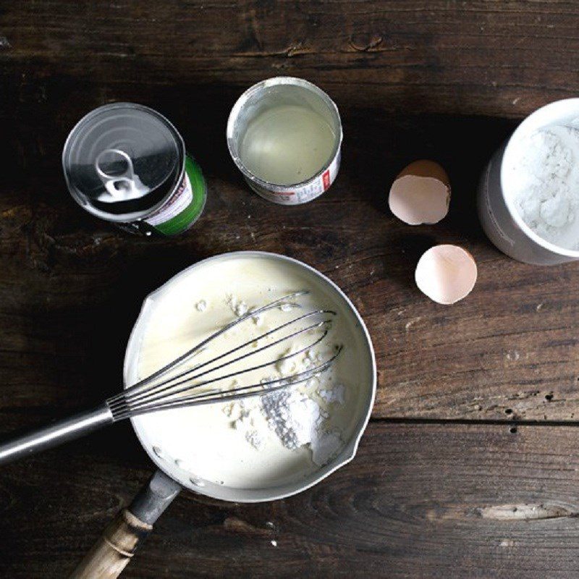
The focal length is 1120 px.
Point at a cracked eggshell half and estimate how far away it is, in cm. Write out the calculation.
Pixel: (420, 193)
Endpoints: (404, 221), (438, 163)
Size in pixels = √((438 − 404)² + (221 − 163)²) = 67 px
Physical size ≈ 4.4 cm
Distance = focal length × physical size ÷ size in pixels = 1120 × 4.4 ÷ 67 = 73.6 cm
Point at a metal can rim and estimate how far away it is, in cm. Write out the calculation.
Pixel: (174, 179)
Endpoints: (82, 207), (168, 120)
Size in pixels = √((168 − 82)² + (207 − 120)²) = 122 px
Physical size ≈ 7.4 cm
Distance = focal length × physical size ÷ size in pixels = 1120 × 7.4 ÷ 122 = 67.9 cm
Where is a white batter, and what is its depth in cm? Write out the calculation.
Pixel: (250, 422)
Endpoints: (219, 261), (284, 483)
Size in pixels = √((284 − 219)² + (483 − 261)²) = 231 px
Physical size ≈ 14.9 cm
Distance = focal length × physical size ÷ size in pixels = 1120 × 14.9 ÷ 231 = 72.2 cm
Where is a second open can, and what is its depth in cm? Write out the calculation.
Pixel: (285, 139)
Endpoints: (271, 78), (302, 203)
Size in pixels = √((302 − 271)² + (203 − 78)²) = 129 px
Physical size ≈ 8.3 cm
Distance = focal length × physical size ÷ size in pixels = 1120 × 8.3 ÷ 129 = 72.1 cm
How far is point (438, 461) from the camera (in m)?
0.741
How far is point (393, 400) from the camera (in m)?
0.740
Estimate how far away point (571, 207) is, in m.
0.700
